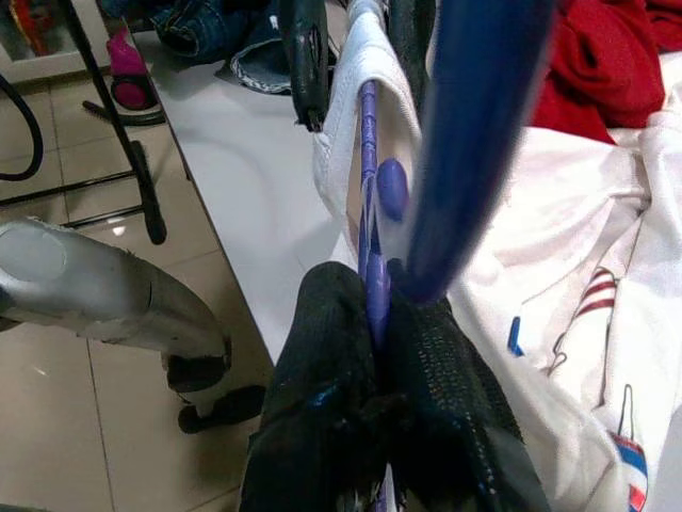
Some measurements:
Depth to point <535, 250>, please.
about 11.3 in
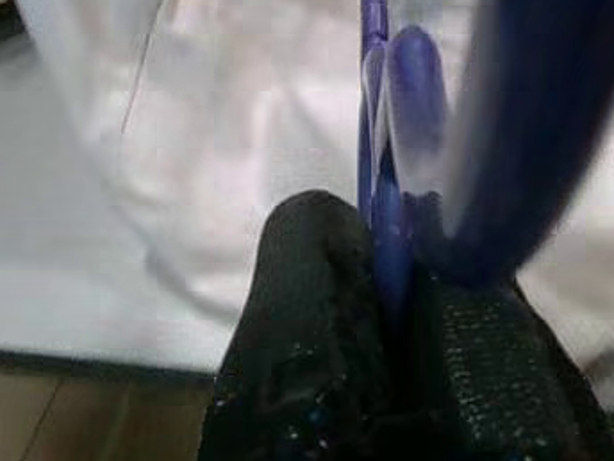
Depth to point <557, 4>, please.
about 2.3 in
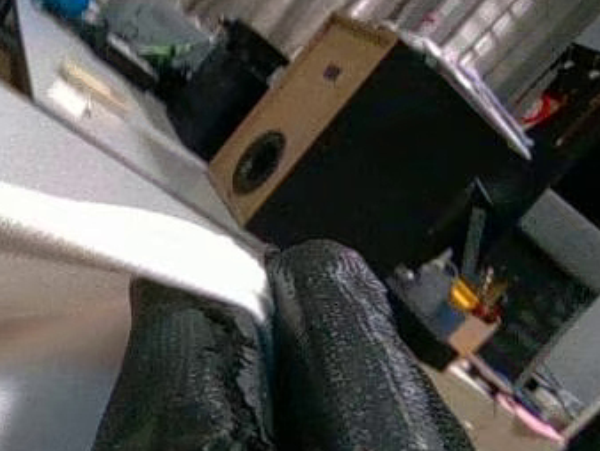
Depth to point <352, 274>, please.
about 3.2 in
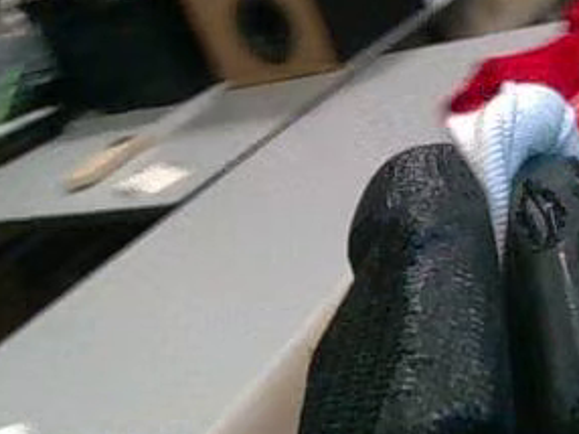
Depth to point <513, 280>, please.
about 2.9 in
